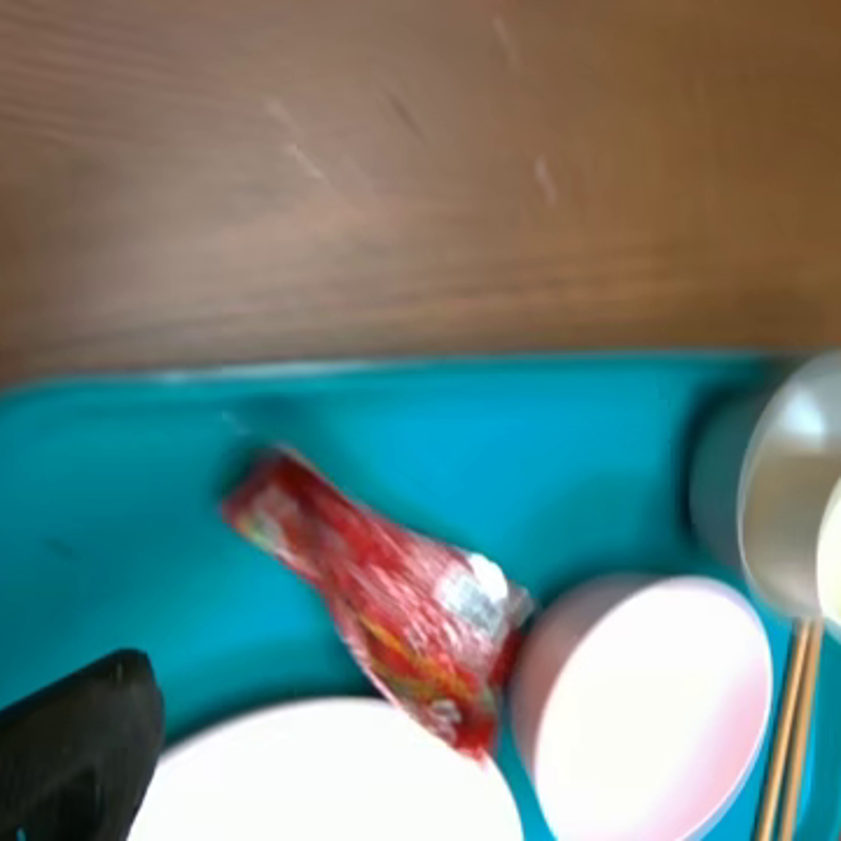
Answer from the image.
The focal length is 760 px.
The sideways direction that takes the gripper toward the red wrapper is left.
Along the image's vertical axis, the large white plate near [321, 769] is displaced from the red wrapper in this direction: down.
To line up with the large white plate near [321, 769], the gripper should sidestep left.
